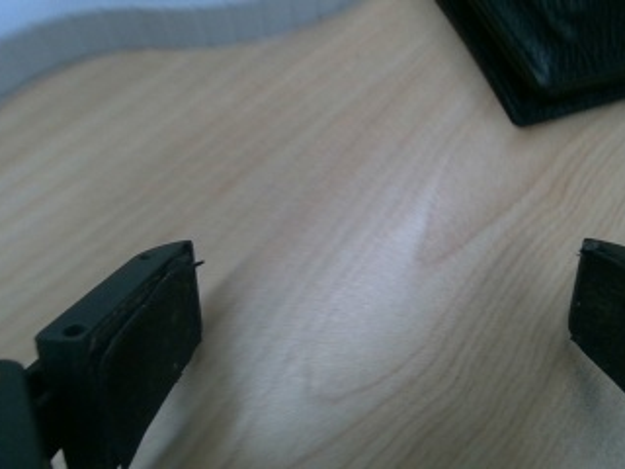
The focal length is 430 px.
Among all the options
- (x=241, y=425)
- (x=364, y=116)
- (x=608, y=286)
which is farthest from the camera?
(x=364, y=116)

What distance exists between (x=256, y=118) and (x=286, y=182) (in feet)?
0.099

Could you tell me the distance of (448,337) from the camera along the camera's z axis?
0.352 feet

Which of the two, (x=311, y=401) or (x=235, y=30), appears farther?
(x=235, y=30)

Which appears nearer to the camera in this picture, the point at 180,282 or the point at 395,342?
the point at 180,282

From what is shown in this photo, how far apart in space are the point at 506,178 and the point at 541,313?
1.79 inches

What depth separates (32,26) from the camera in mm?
145

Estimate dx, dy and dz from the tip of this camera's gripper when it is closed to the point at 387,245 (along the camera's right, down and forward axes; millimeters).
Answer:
(5, -4, 9)

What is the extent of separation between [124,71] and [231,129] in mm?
51

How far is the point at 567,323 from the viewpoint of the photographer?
108 mm

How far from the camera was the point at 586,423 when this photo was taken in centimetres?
9.5

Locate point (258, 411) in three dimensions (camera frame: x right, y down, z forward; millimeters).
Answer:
(-12, 41, 100)

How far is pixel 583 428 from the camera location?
95mm

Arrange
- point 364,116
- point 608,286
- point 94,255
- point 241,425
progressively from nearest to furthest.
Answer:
point 608,286 → point 241,425 → point 94,255 → point 364,116

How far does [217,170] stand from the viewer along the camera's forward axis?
0.449 feet

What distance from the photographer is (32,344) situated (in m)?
0.109

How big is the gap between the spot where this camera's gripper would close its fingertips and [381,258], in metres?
0.007

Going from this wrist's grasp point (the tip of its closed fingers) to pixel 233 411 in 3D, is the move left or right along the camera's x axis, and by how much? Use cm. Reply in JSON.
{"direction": "left", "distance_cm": 3.5}

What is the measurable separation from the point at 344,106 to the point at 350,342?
8.5 cm

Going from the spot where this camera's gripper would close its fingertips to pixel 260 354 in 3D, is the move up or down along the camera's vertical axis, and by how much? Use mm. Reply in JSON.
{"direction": "down", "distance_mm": 22}

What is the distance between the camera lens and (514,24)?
0.479 feet

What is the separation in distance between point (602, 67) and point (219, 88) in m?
0.135

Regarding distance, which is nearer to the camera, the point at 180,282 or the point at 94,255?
the point at 180,282

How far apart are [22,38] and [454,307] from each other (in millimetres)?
162

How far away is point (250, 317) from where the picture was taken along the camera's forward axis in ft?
0.367

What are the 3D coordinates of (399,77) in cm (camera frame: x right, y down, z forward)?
(3.3, -5.9, 15.8)

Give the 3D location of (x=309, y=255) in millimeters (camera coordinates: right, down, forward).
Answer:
(-1, 6, 121)
